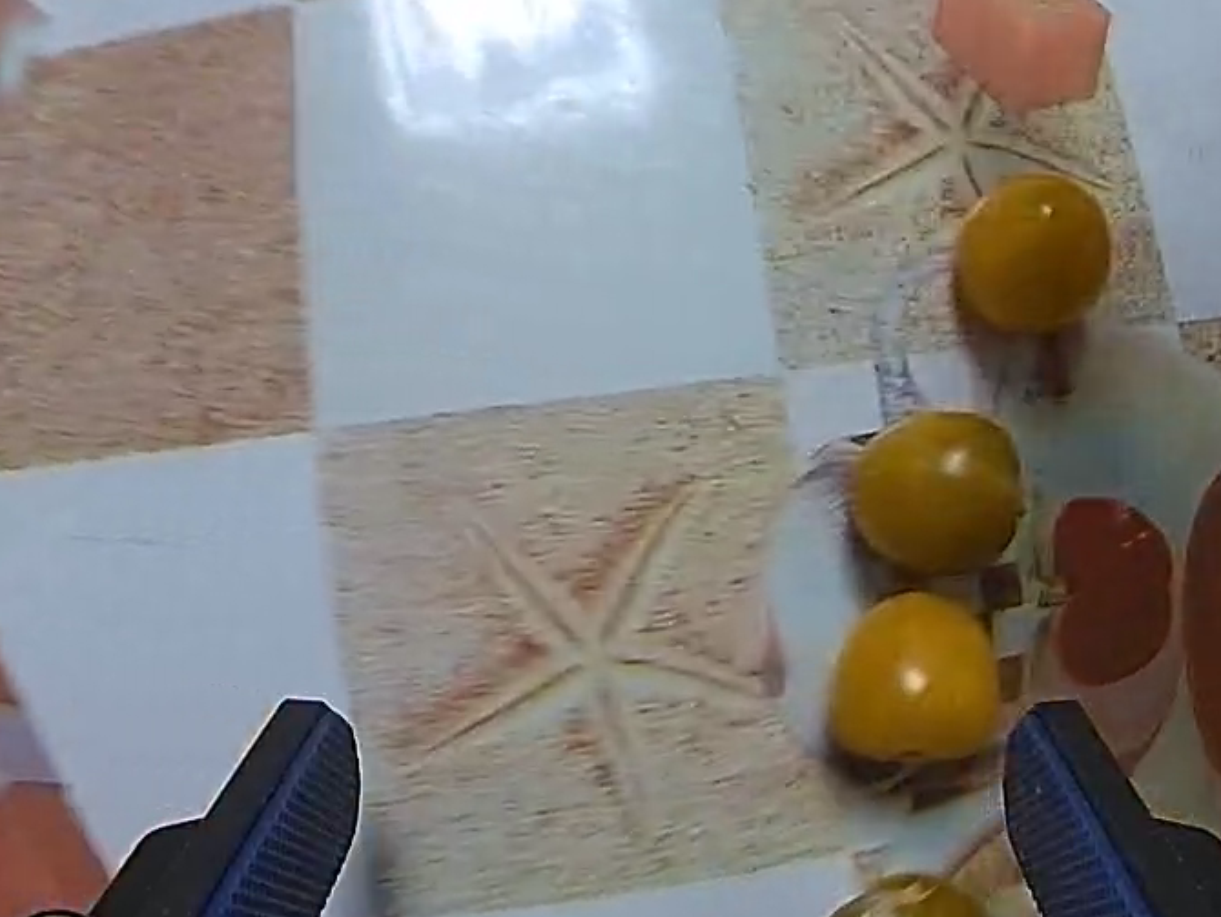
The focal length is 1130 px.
required jaw opening for the yellow cherry tomato near (917, 693)	2.1 centimeters
required jaw opening for the small yellow fruit near (937, 487)	2.2 centimeters
line length the yellow cherry tomato near (917, 693) to the small yellow fruit near (937, 487)	2.6 centimeters
